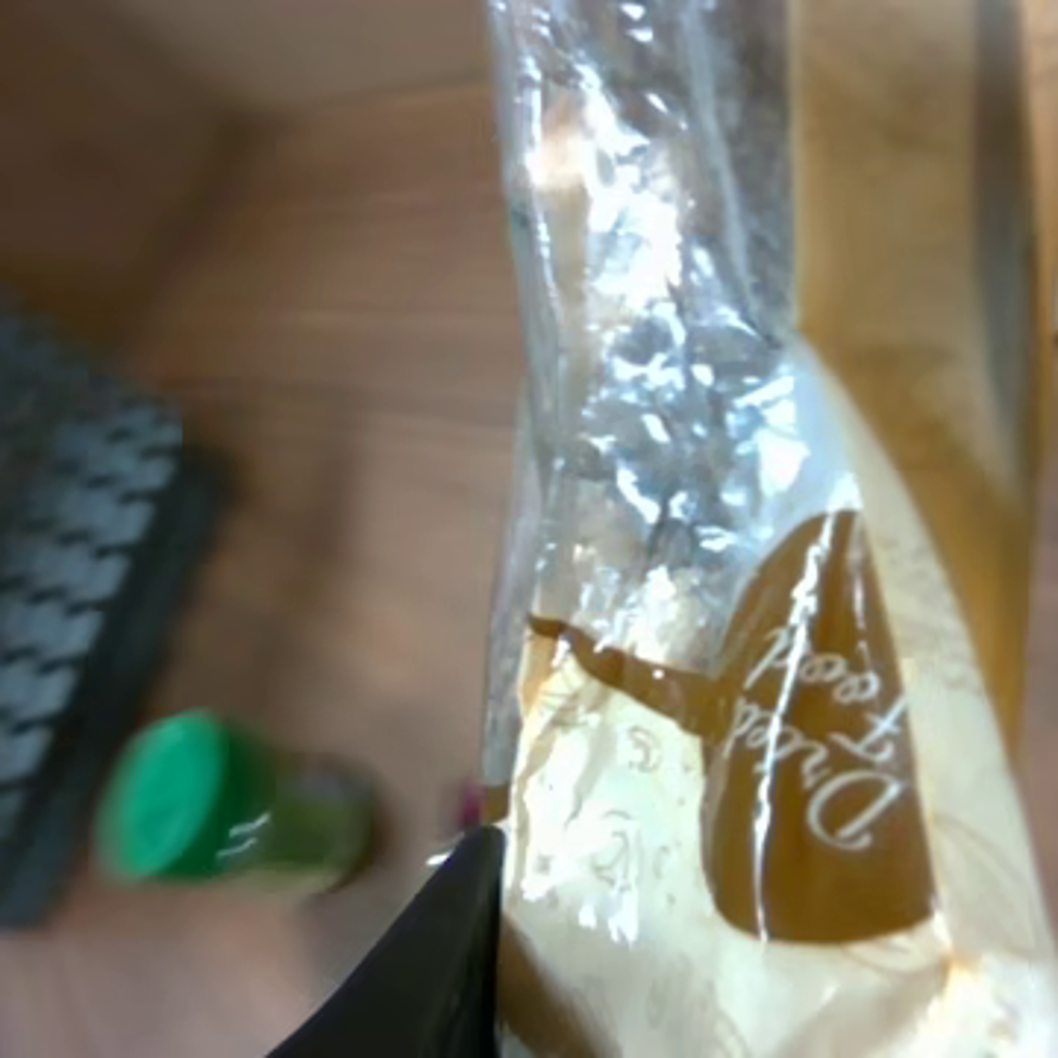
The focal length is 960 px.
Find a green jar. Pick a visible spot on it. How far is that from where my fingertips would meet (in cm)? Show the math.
Where the fingertips would meet: pixel (641, 876), depth ≈ 9.5 cm
Green jar: pixel (224, 809), depth ≈ 36.8 cm
Ahead = object depth − fingertip depth = 36.8 − 9.5 = 27.3 cm
Right of the fingertips ≈ -16.2 cm
Down from the fingertips ≈ 7.5 cm
Distance = √(ahead² + right² + down²) = √(27.3² + (-16.2)² + 7.5²) = 32.6 cm
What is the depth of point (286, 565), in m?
0.552
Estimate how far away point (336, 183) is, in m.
0.722
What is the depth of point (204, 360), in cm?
73.2
